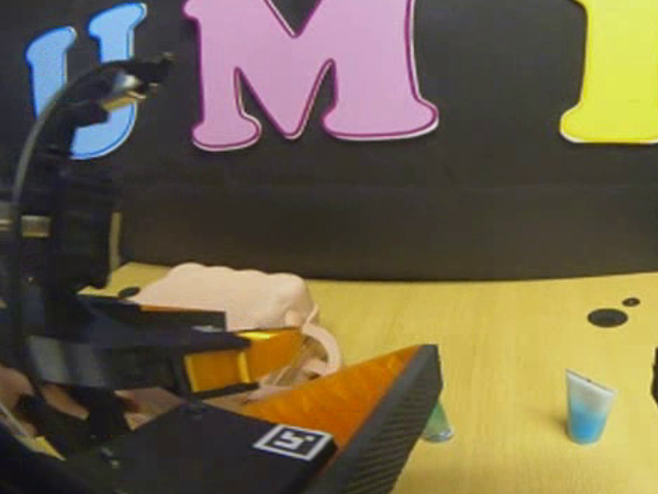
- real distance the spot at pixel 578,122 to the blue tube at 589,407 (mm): 412
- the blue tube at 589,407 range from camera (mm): 294
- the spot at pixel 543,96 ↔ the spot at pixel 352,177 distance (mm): 290
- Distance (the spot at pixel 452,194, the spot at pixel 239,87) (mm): 354
